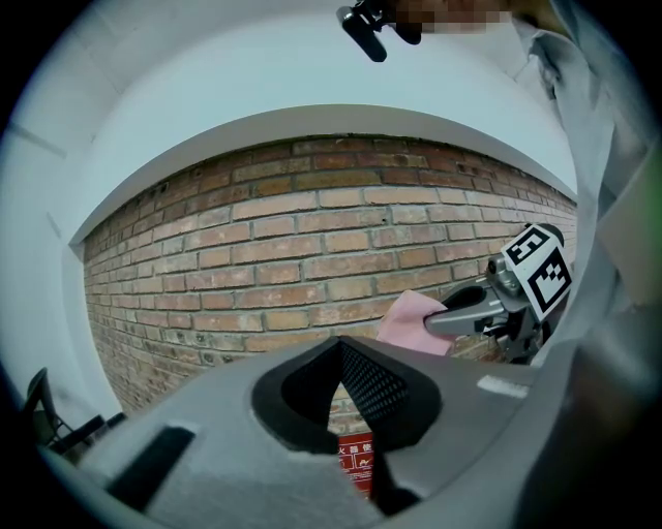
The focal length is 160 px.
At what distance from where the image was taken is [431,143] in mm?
406

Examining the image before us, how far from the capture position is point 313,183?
387 millimetres

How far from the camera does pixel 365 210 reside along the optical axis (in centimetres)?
38.8

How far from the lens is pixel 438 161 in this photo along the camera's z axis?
1.327 feet

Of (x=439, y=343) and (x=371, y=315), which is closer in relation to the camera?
(x=439, y=343)

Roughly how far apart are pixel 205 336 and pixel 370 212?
58.5 cm

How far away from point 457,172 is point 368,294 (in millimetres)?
518

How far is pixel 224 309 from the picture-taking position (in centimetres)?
36.3

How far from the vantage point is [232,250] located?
37.1cm

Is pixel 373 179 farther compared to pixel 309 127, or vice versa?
pixel 373 179

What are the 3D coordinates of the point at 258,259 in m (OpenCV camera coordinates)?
(-0.190, -0.007, 0.371)

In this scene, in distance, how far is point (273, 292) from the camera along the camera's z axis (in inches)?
14.56

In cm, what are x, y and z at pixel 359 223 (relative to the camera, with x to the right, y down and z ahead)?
(6.5, -9.9, 38.6)

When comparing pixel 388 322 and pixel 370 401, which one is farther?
pixel 388 322

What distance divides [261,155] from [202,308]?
18.78 inches

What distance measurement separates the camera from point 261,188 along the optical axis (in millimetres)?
380

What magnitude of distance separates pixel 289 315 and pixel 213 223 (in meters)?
0.333
